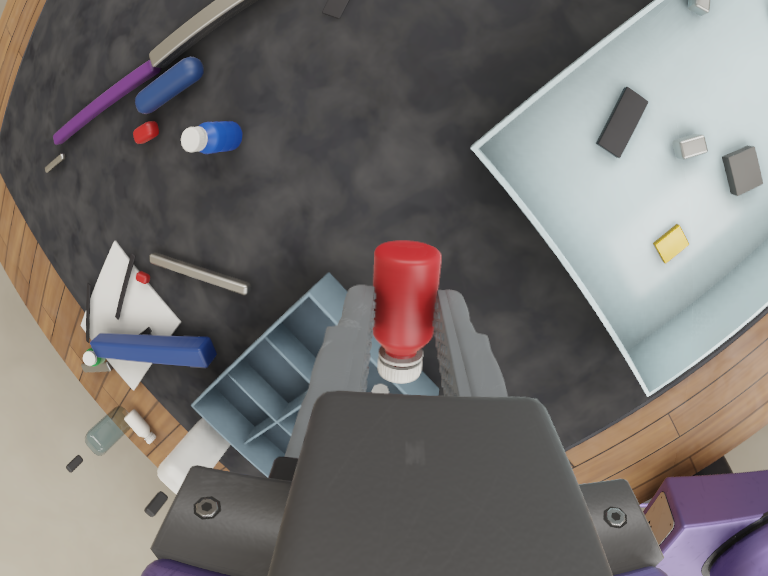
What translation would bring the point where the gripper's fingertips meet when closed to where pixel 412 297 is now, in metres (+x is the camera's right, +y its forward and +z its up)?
(0.002, -0.012, 0.004)

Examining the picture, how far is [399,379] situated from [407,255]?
5.9cm

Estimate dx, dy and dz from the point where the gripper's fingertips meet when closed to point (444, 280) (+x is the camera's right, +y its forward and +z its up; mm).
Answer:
(44, 172, 14)

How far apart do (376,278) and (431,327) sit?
0.03 meters

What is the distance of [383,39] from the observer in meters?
0.27

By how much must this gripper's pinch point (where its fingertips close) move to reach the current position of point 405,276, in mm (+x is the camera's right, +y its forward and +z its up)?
(-1, -16, 12)

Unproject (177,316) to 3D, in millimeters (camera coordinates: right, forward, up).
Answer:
(-252, 434, -35)

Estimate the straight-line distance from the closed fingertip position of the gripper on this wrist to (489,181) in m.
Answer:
0.18

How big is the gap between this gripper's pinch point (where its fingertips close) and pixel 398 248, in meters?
0.03

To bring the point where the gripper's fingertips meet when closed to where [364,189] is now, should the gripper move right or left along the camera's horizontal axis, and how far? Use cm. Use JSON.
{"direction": "left", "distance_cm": 2.5}

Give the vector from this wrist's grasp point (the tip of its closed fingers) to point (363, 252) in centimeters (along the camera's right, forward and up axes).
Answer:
(-2.7, 17.9, 3.9)

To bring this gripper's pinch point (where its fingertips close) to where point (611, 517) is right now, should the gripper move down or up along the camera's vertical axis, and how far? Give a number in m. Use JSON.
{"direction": "down", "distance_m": 0.031}

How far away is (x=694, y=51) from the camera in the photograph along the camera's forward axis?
0.685 ft

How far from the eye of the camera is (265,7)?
10.97 inches

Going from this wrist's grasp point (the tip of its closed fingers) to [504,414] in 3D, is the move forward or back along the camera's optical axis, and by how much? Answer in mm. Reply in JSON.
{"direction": "back", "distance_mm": 122}

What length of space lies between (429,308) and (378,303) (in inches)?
0.84

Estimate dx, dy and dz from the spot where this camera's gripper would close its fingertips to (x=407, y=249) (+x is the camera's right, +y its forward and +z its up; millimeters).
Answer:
(1, -8, 23)

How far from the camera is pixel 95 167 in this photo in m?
0.38

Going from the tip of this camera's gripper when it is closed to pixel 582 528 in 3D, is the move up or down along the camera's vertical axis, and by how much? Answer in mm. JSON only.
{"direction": "down", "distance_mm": 16}

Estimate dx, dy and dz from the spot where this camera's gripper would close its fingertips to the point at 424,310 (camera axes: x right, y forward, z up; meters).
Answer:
(0.008, -0.008, -0.002)
